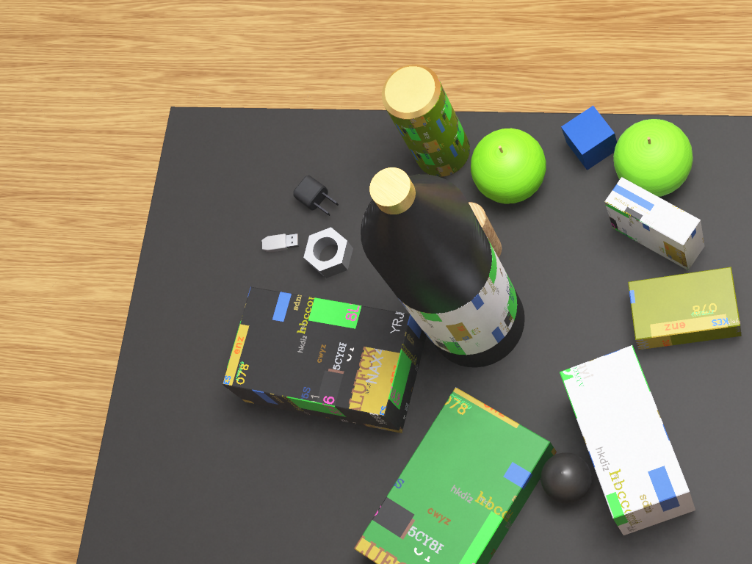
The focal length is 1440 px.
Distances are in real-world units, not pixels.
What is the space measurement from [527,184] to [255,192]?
283 mm

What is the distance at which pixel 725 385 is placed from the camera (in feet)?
4.040

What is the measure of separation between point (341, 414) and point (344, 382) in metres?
0.037

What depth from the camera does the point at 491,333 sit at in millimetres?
1231

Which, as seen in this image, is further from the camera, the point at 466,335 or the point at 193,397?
the point at 193,397

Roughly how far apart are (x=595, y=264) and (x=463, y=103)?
0.899 metres

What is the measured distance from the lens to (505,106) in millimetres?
2138

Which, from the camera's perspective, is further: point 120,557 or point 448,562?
point 120,557

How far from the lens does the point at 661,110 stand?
2070mm

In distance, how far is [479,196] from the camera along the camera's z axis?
1.351 metres

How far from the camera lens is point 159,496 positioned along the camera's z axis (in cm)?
133.5

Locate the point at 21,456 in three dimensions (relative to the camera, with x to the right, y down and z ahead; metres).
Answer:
(-0.530, 0.261, 2.156)

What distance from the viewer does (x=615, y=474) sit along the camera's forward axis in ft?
3.779

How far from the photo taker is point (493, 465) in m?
1.222

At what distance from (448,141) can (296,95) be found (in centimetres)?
96.5

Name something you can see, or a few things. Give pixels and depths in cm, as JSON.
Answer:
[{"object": "box", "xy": [326, 358], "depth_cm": 127.0}]

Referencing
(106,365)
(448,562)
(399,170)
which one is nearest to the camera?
(399,170)

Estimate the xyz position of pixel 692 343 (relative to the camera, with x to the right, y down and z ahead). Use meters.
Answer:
(0.274, 0.053, 1.251)
